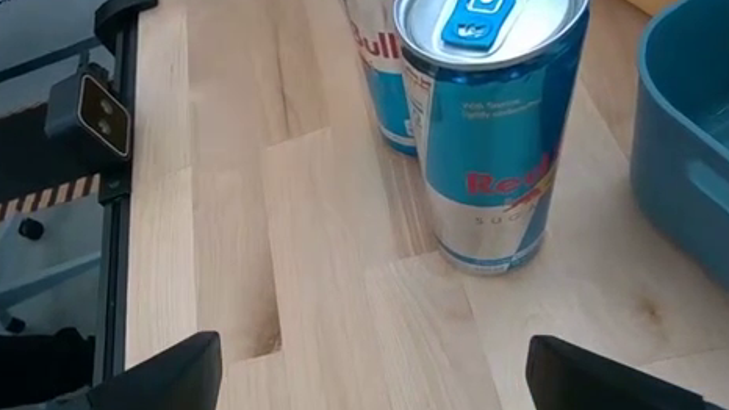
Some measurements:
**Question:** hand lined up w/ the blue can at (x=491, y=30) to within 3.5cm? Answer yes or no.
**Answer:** No.

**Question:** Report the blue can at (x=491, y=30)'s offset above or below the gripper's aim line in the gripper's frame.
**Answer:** 6.6cm up.

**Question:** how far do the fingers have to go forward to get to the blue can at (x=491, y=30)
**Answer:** ~5.3cm.

